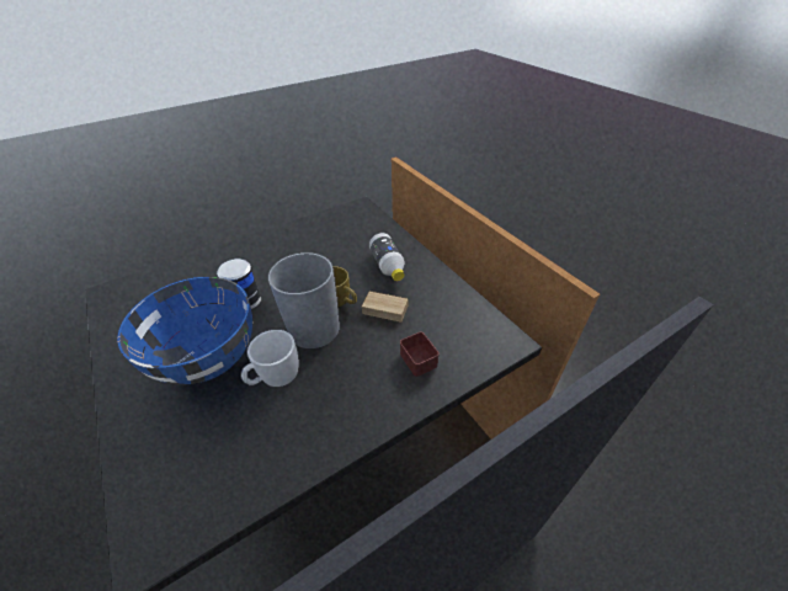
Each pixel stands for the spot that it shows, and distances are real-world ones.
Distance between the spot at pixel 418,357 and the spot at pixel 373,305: 6.7 inches
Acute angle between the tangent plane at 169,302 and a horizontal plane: 80 degrees
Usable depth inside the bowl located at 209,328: 4.7 inches
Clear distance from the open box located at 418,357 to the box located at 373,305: 3.0 inches
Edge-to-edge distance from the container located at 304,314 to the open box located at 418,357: 6.0 inches
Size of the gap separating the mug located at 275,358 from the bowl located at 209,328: 0.5 inches
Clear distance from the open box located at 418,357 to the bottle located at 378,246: 7.8 inches
